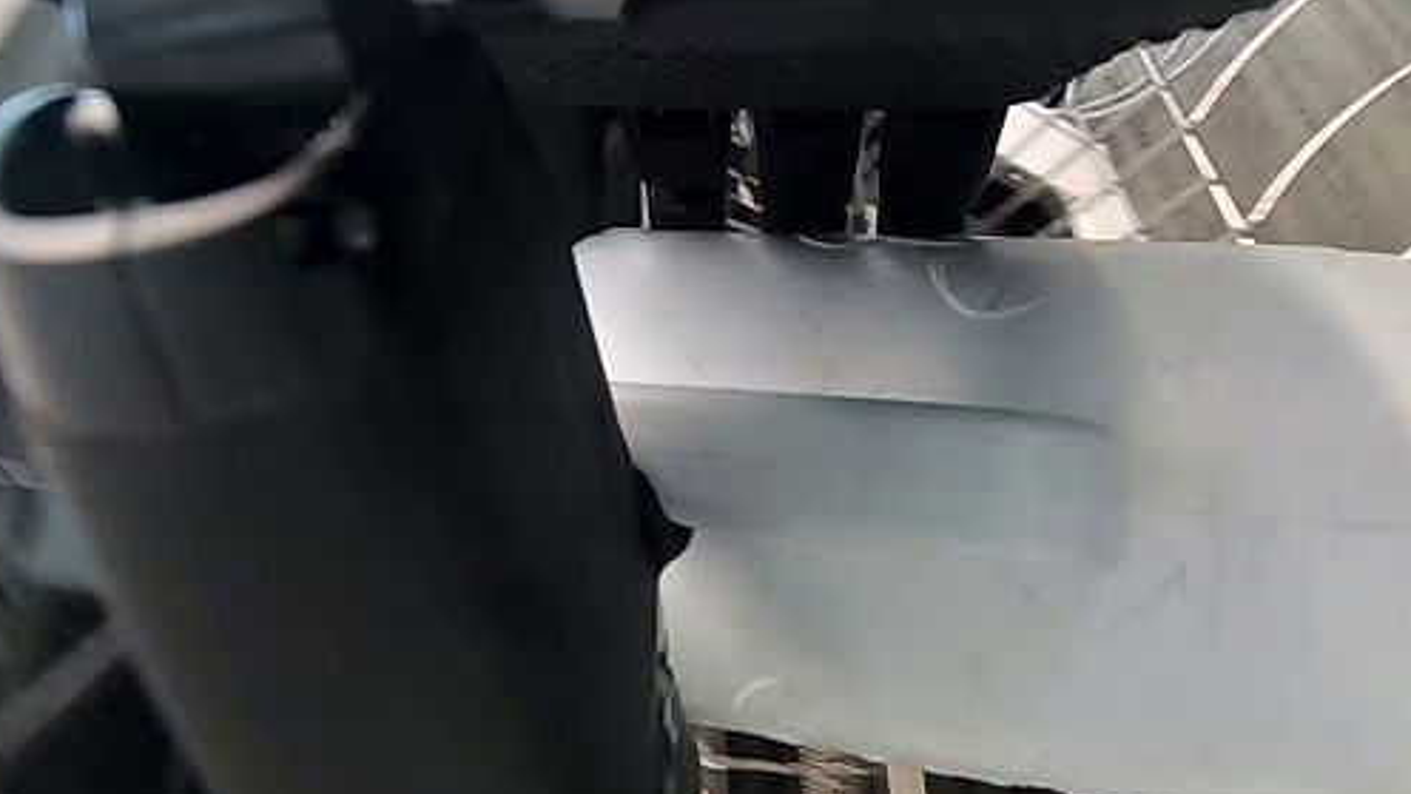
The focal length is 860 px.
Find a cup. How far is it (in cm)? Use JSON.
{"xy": [1045, 519], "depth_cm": 9.5}
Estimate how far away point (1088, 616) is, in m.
0.09
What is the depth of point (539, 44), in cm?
6.3
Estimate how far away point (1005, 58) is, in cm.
6.7
